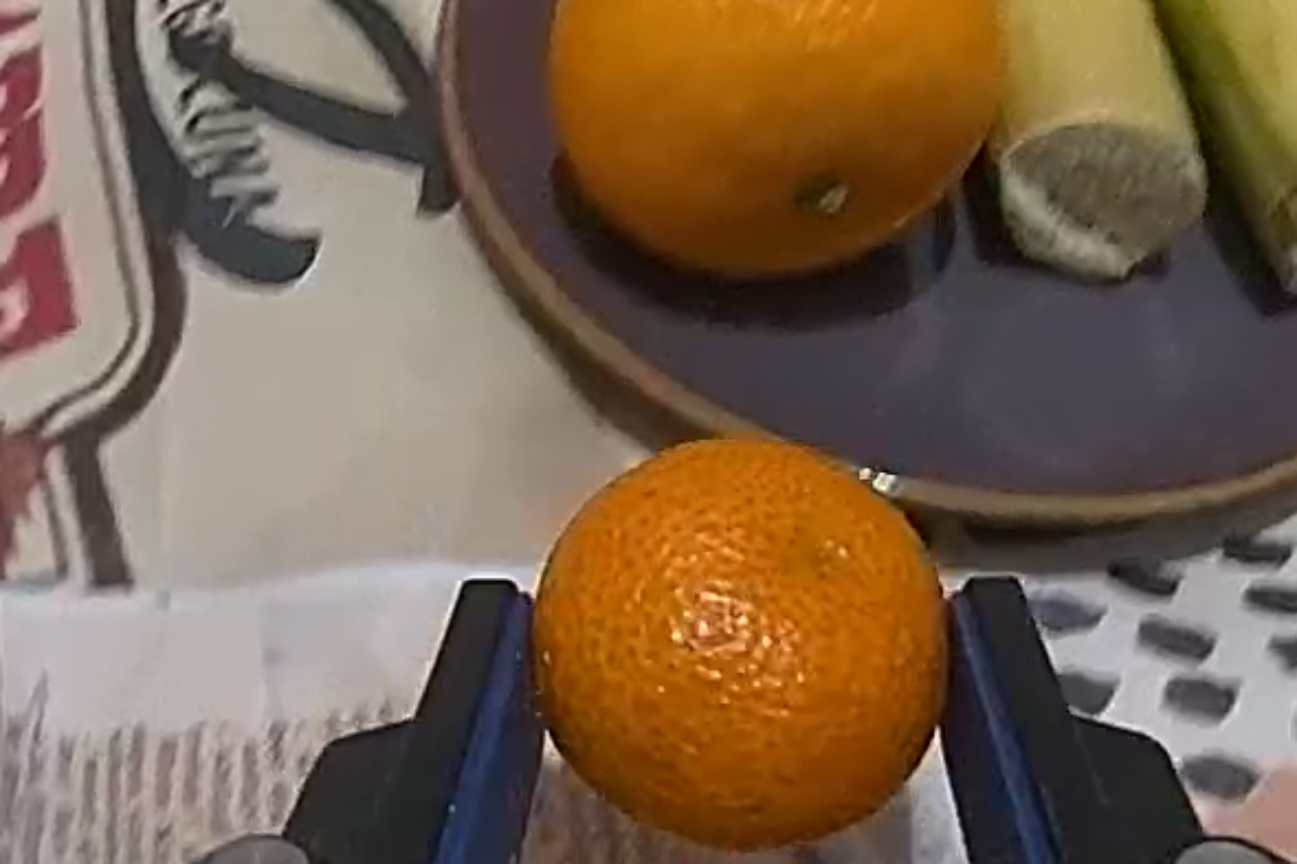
Operator: Would you mind estimating how wide the orange fruit near (739, 618) is? A rough figure will do.
Robot: 4 centimetres
Operator: Can you see whether the dark plate or the orange fruit near (739, 618) is farther from the camera?
Robot: the dark plate
